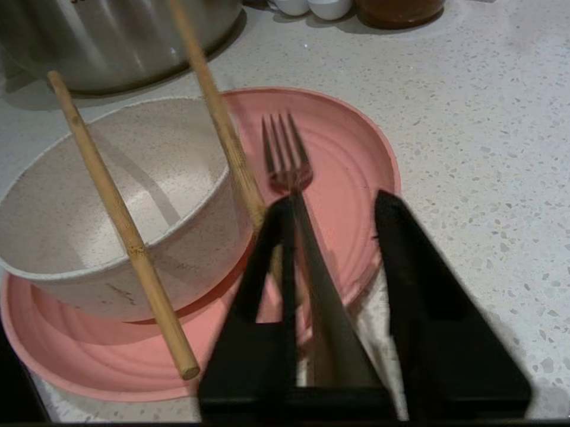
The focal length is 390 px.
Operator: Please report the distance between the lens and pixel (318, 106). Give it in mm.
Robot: 235 mm
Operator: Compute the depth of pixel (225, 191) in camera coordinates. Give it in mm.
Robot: 164 mm
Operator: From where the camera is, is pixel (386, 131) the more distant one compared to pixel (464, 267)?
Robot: Yes
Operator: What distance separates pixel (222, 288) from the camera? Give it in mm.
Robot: 194 mm
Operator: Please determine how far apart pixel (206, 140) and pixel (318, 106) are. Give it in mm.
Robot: 70 mm
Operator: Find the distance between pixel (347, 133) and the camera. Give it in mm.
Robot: 225 mm
